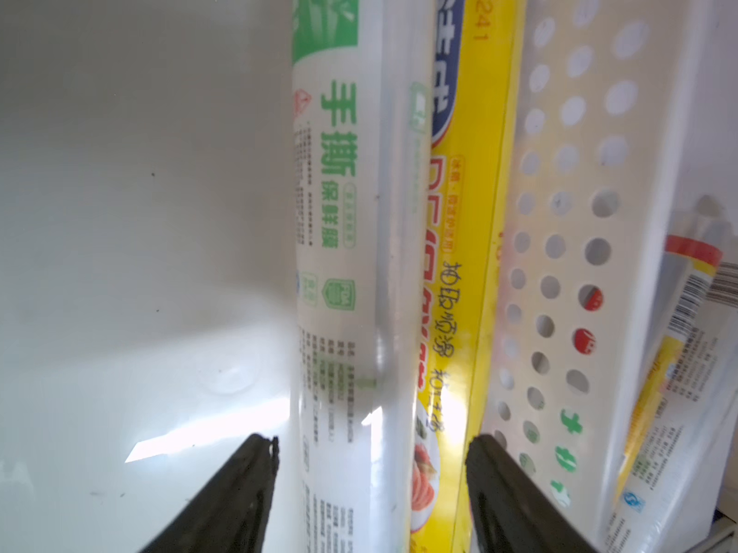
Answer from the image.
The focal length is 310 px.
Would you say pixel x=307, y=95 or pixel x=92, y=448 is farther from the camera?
Pixel x=92, y=448 is more distant.
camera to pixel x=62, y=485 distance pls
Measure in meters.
Looks like 0.120 m.
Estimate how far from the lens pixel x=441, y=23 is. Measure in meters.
Its depth is about 0.101 m.
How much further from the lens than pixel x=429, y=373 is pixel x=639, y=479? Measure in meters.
Looks like 0.089 m.
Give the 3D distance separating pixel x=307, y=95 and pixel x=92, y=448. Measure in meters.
I get 0.146 m.
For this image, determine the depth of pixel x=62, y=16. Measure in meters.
It's 0.095 m away.
